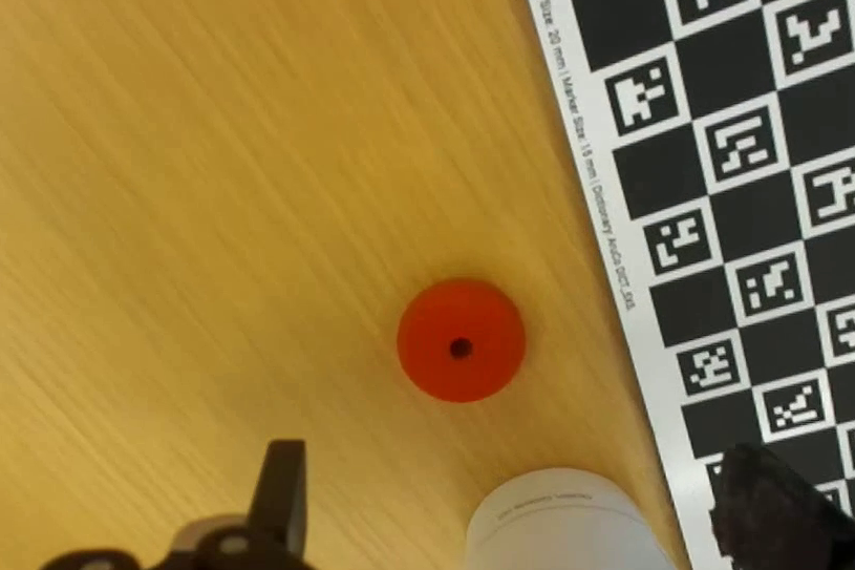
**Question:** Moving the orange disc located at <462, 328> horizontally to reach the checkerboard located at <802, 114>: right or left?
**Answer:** Right.

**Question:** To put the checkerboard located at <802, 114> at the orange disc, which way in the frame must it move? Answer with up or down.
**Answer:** Down.

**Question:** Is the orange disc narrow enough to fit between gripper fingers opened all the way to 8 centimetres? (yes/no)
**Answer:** Yes.

